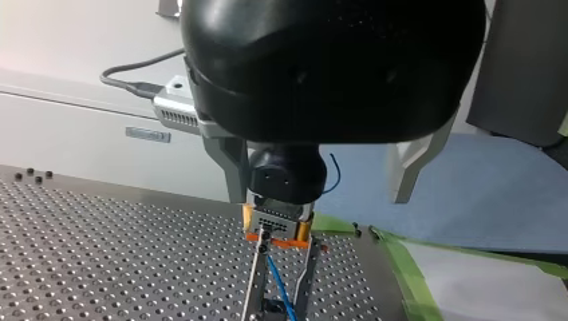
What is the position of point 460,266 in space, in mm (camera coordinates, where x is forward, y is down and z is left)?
(621, 142, -261)

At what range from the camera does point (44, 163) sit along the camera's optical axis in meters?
1.11

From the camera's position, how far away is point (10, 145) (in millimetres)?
1093

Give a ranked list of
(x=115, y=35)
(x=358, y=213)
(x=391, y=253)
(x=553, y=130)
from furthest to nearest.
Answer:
(x=115, y=35)
(x=553, y=130)
(x=358, y=213)
(x=391, y=253)

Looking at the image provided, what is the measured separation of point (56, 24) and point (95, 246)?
1029 millimetres

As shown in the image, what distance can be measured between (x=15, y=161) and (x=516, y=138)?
1370 millimetres

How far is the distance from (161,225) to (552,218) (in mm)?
721

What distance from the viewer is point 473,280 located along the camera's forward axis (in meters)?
0.58

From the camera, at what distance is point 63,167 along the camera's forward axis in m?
1.12

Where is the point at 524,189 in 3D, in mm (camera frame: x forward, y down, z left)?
(873, 34, -504)

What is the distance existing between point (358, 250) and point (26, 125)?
96.4 centimetres

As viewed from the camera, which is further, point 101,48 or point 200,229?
point 101,48

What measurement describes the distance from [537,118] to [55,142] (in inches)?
50.40

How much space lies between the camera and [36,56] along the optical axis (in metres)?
1.24

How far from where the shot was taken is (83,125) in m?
1.09

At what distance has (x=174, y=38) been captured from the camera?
4.046ft

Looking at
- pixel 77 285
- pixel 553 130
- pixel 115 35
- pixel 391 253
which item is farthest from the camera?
pixel 115 35

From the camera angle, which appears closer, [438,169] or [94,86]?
[438,169]

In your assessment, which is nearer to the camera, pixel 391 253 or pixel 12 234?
pixel 12 234

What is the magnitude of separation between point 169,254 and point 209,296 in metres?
0.09

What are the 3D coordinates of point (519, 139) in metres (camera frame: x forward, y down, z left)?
(1.117, -0.092, -0.629)

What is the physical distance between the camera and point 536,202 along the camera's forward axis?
832 mm

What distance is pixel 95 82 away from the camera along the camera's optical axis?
126.9cm
